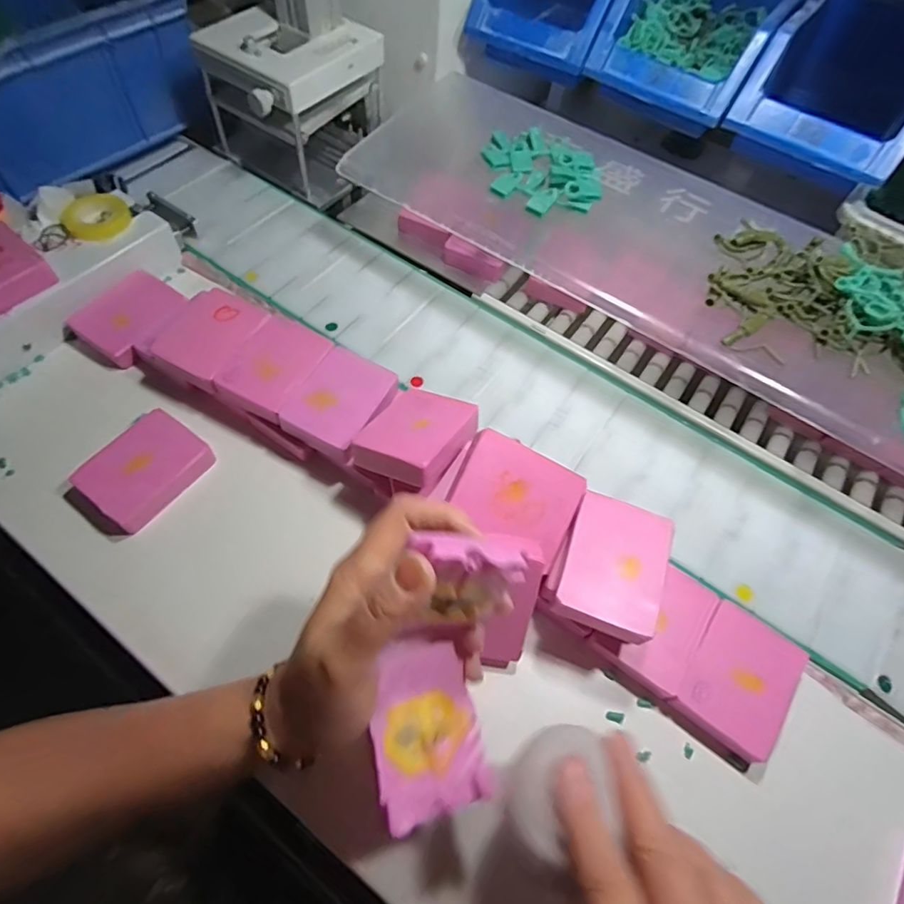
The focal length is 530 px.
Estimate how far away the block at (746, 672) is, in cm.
32.8
